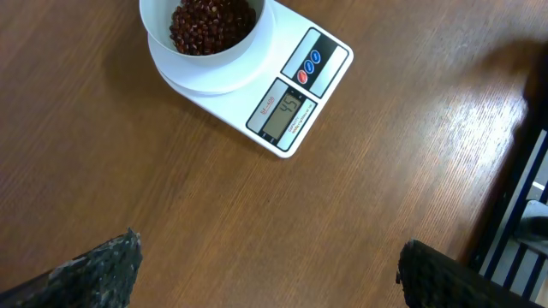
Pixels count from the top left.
To get the tool pointing straight at the bowl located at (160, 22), which way do I go and by how much? (Unit: mm)
Move 117mm left and 69mm up.
Left or right: which way must the jaws travel to line up with the display?
Right, as far as I can tell.
What's the sideways correction so the jaws line up with the scale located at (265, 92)? (Unit: mm)
I'd say 10mm left.
How far forward, along the gripper's axis, is the bowl from the tips of the jaws? (Unit: mm)
243mm ahead.
What forward advance puts the fingertips level with the scale? (Unit: mm)
241mm forward.
What advance is still needed to bring the fingertips level with the display? (Unit: mm)
237mm forward.
